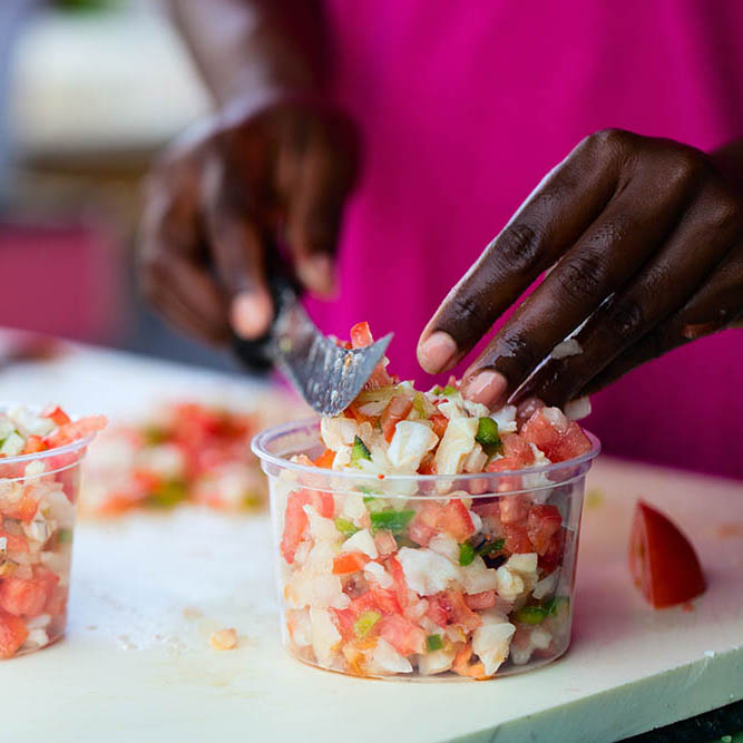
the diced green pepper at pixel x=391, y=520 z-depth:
0.57 m
